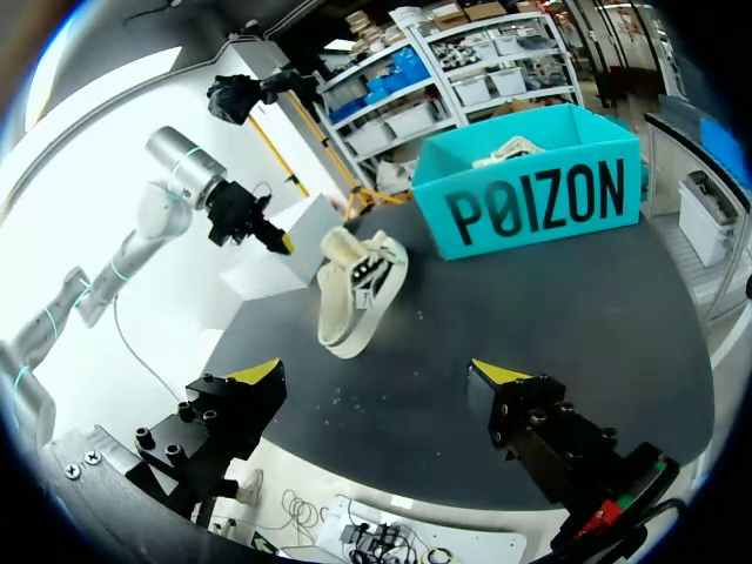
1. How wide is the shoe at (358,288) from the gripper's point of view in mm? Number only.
134
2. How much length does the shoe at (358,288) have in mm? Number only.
211
